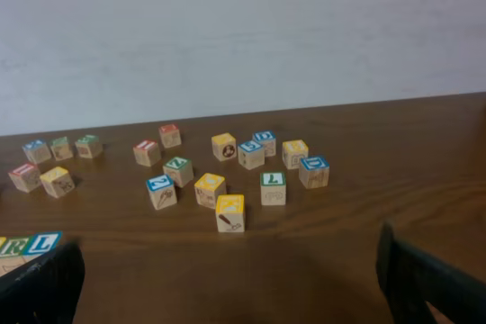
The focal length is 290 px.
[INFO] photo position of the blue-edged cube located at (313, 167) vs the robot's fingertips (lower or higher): higher
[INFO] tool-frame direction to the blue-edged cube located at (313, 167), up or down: down
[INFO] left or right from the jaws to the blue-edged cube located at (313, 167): right
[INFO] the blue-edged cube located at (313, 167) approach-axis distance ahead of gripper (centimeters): 26.6
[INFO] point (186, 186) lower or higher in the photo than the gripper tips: higher
